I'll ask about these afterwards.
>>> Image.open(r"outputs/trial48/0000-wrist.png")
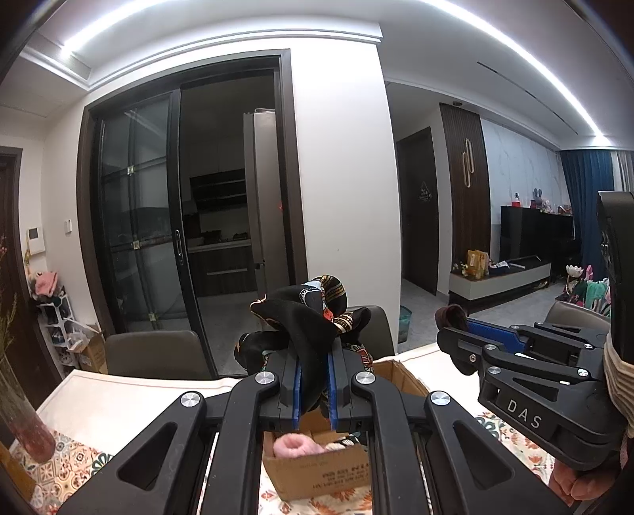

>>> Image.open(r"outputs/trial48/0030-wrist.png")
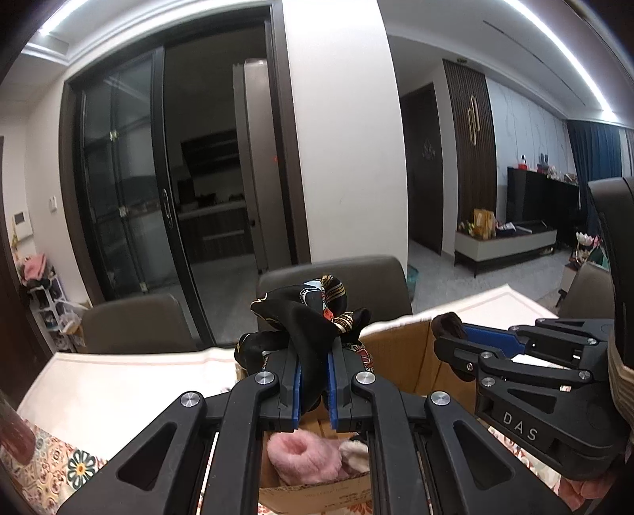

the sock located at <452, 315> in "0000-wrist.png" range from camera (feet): 0.5
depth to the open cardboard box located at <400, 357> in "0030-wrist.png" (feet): 0.9
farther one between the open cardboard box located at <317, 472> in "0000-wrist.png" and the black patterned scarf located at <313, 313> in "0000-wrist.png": open cardboard box
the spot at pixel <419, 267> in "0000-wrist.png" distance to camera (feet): 10.3
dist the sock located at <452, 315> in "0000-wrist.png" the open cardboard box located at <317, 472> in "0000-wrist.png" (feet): 0.8
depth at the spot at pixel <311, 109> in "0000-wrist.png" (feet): 3.8
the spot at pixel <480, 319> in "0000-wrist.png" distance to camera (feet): 6.5
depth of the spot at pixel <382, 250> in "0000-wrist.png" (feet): 4.6
